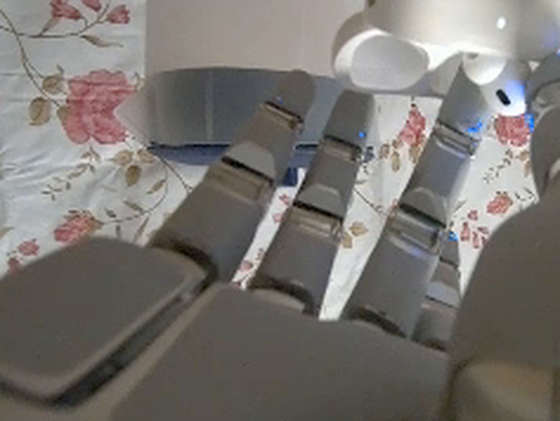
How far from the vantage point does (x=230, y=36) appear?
32.4 centimetres

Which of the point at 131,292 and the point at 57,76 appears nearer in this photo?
the point at 131,292

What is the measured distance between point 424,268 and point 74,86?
616 mm

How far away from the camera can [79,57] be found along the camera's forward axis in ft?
2.19

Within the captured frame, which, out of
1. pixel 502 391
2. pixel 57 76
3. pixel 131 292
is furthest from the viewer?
pixel 57 76

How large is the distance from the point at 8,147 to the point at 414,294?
629mm

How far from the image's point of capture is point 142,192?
69.8 cm

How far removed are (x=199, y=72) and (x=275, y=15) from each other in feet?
0.18

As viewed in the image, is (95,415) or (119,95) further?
(119,95)

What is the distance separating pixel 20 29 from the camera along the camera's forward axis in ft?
2.15

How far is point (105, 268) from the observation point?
8.5cm

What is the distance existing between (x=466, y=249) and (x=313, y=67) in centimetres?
56.6

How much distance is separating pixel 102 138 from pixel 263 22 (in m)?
0.41

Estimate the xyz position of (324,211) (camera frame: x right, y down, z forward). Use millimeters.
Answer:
(13, 0, 144)

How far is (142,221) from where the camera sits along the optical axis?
2.293 feet

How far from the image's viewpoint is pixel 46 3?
0.66m

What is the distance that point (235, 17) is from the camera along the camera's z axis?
12.75 inches

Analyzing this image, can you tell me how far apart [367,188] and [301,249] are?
63.6 centimetres

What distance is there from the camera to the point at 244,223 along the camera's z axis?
0.13 metres

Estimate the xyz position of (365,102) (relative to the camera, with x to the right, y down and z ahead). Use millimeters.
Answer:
(30, -34, 177)

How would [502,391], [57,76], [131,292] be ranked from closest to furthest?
[502,391]
[131,292]
[57,76]

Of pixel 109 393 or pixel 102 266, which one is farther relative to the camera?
pixel 102 266

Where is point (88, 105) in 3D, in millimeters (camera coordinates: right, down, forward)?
(-208, -112, 674)
